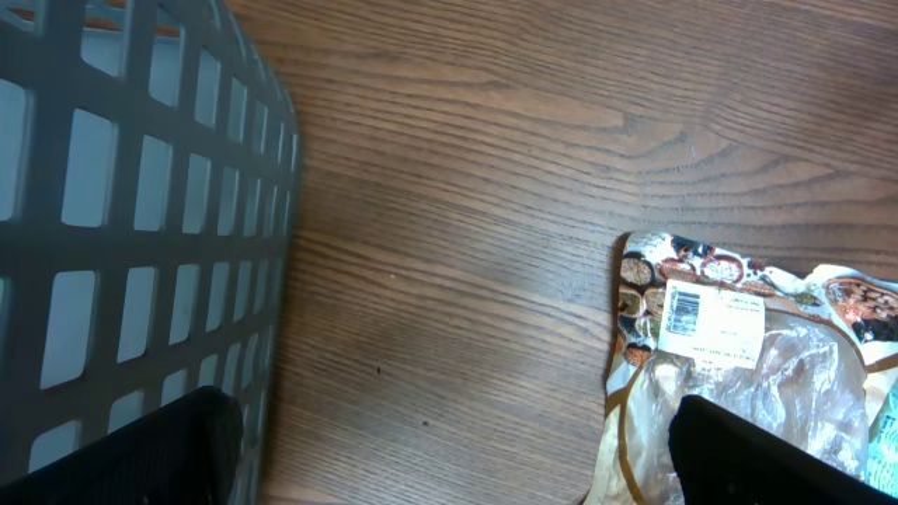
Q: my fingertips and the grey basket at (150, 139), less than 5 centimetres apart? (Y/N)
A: N
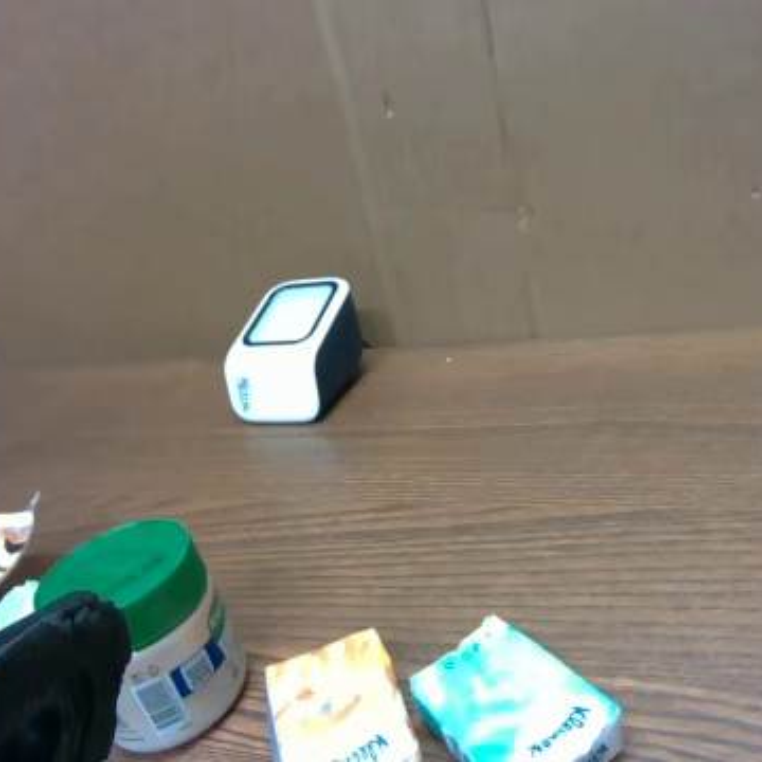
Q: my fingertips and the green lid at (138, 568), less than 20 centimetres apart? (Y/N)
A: N
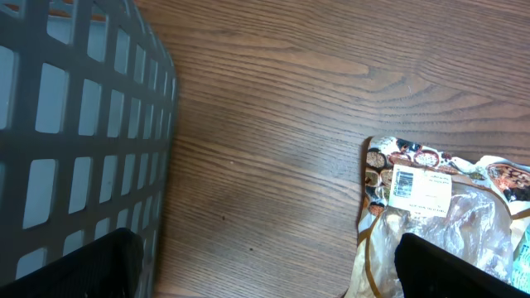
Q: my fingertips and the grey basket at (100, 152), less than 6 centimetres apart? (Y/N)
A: N
